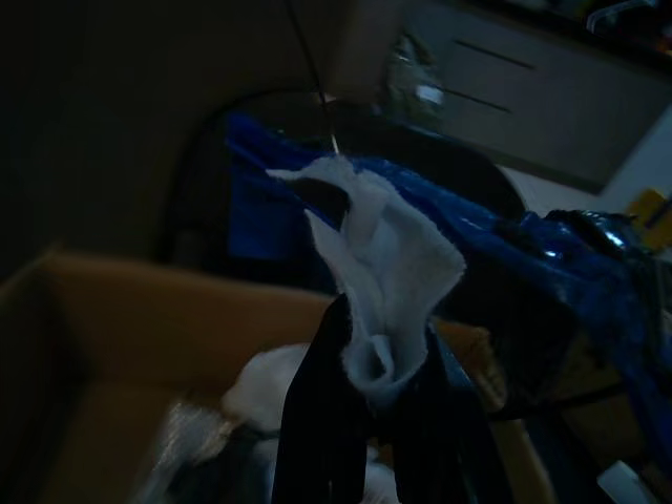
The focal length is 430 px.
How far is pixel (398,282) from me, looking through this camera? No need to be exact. 7 cm
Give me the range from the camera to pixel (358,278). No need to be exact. 7 cm
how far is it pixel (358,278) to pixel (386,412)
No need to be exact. 2 cm
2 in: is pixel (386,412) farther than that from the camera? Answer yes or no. yes
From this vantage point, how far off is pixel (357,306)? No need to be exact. 7 cm
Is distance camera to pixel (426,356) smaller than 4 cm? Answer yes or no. no
